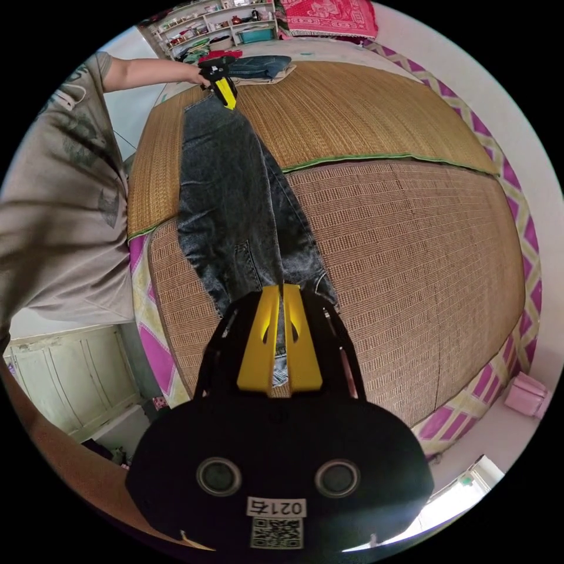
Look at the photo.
<question>From where this photo was taken, how far away is the spot at pixel (399, 334)? Report lengths in centimetres.</question>
<answer>24.0 centimeters.</answer>
<question>So how far away from us is the woven mat located at (411, 235) in this picture? Report lengths in centimetres.</question>
<answer>23.0 centimeters.</answer>
